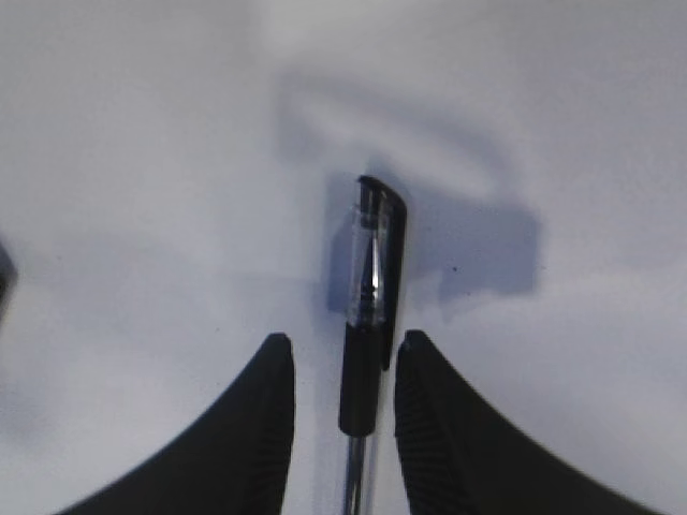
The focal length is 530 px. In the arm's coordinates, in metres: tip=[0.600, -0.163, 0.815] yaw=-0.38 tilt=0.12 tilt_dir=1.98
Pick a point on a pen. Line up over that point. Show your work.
Pen: pixel (369, 311)
Going straight down, the gripper lands at: (344, 315)
Gap right in the picture ≈ 0.007 m
Gap up in the picture ≈ 0.002 m
Picture right, in the arm's axes = (cos(yaw), sin(yaw)) = (cos(-0.38), sin(-0.38)) = (0.929, -0.371)
Picture up, in the arm's axes = (-sin(yaw), cos(yaw)) = (0.371, 0.929)
Move = gap right × picture right + gap up × picture up = 0.007 × (0.929, -0.371) + 0.002 × (0.371, 0.929) = (0.007, -0.001) m
Goal = tip + move = (0.600, -0.163) + (0.007, -0.001) = (0.607, -0.164) m
Length of the move = √(0.007² + (-0.001)²) = 0.007 m
Lined up already (within 0.02 m)? 0.007 < 0.02, so yes
